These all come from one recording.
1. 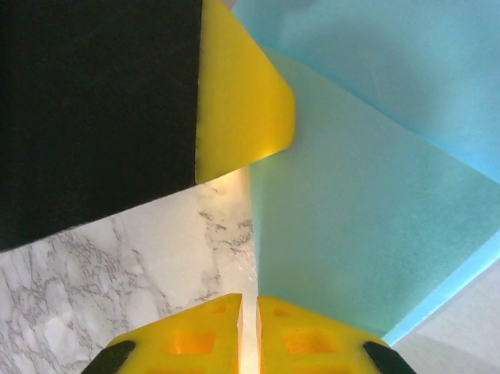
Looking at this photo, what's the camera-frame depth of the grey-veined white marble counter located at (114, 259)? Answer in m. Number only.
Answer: 0.138
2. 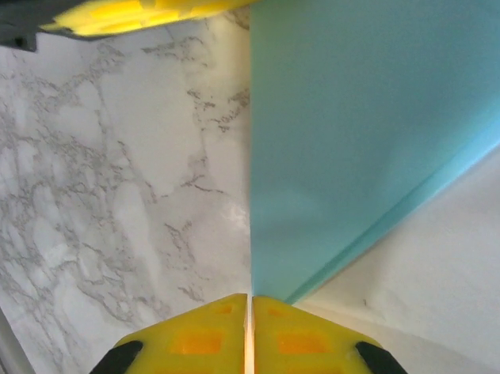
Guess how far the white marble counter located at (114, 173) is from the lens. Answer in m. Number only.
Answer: 0.129
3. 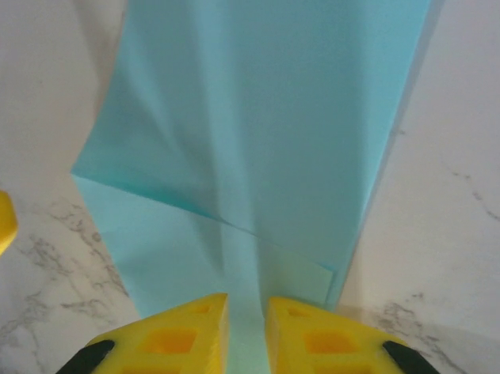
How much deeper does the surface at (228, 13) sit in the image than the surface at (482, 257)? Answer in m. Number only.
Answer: 0.026
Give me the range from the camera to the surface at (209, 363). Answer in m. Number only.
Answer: 0.061
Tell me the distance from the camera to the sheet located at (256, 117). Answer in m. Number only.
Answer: 0.093
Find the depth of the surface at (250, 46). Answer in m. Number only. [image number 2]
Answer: 0.092
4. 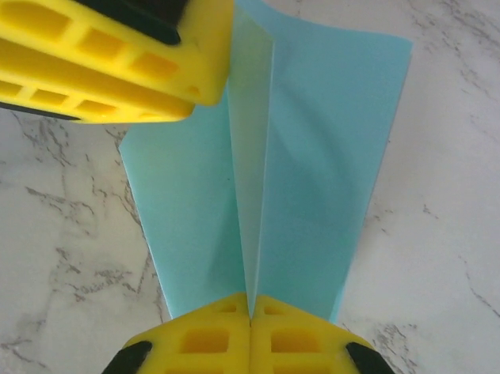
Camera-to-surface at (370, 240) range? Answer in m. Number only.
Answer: 0.110
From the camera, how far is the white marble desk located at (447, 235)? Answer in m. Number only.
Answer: 0.111
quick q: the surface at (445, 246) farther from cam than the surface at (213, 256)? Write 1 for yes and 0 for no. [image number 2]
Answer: 0
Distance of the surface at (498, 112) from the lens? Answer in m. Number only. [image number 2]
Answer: 0.063
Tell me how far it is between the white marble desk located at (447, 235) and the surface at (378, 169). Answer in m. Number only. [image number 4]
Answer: 0.033
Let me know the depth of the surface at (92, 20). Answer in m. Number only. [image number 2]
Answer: 0.057
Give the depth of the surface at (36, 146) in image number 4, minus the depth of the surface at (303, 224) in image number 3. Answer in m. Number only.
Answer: 0.035
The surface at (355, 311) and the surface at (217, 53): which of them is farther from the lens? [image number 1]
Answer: surface at (355, 311)
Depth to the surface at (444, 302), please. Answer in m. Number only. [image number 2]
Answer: 0.071
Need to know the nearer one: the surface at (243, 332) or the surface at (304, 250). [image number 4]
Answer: surface at (243, 332)
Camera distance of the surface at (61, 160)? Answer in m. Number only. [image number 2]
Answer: 0.150
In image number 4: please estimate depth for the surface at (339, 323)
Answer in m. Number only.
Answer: 0.098
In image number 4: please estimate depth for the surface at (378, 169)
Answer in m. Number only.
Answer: 0.122
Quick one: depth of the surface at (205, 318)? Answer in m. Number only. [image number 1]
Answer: 0.074
